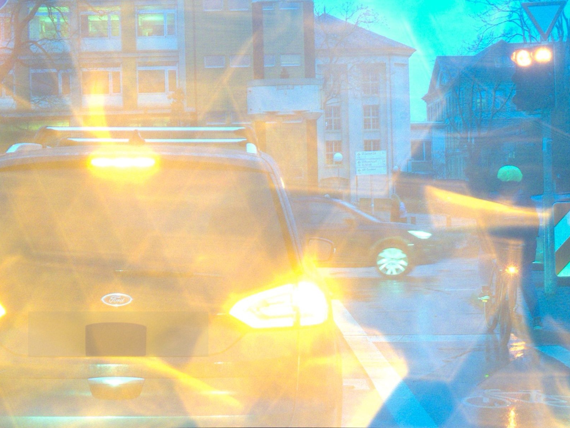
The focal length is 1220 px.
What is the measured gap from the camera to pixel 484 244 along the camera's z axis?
41.3ft

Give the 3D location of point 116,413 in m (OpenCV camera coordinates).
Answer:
(-0.65, 0.76, 4.67)

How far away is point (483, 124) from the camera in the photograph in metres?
12.6

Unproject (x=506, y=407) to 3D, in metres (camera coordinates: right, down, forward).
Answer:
(2.26, 1.95, 12.45)

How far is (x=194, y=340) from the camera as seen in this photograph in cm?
470

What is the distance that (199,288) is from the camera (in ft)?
15.6

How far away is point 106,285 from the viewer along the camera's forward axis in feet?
15.5

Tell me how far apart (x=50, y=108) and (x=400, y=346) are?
4407mm

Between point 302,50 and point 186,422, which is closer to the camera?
point 186,422

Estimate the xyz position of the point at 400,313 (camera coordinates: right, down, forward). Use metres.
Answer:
(1.20, 1.02, 12.74)

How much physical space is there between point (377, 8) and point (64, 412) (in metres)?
11.8

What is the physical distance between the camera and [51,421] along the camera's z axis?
15.1 feet

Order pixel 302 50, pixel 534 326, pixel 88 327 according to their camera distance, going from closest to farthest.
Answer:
1. pixel 88 327
2. pixel 534 326
3. pixel 302 50

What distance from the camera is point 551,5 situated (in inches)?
608

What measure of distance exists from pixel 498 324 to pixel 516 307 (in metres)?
0.24

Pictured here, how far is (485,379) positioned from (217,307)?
8.08 metres

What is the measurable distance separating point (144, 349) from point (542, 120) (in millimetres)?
8565

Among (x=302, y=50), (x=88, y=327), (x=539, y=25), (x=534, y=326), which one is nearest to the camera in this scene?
(x=88, y=327)

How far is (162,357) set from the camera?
468cm

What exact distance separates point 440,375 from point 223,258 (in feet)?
26.9

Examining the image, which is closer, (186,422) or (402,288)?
(186,422)

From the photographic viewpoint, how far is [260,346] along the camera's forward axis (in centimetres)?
474

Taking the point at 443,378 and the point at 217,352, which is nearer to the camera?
the point at 217,352
